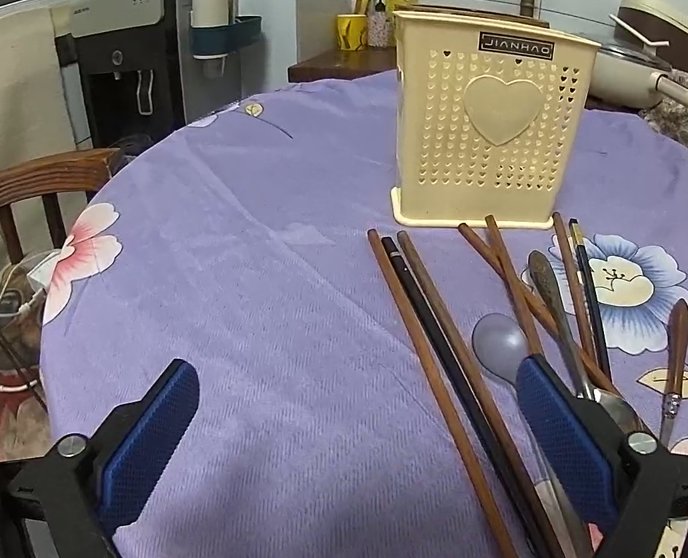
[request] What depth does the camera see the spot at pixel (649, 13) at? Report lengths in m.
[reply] Close to 0.639 m.
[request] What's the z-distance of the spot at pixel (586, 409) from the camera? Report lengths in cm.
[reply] It's about 8.0 cm away.
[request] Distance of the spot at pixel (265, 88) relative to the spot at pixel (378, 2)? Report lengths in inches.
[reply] That's roughly 17.1 in.
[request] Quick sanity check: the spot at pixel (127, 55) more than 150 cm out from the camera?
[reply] no
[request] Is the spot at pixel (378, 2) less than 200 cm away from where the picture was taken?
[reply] yes
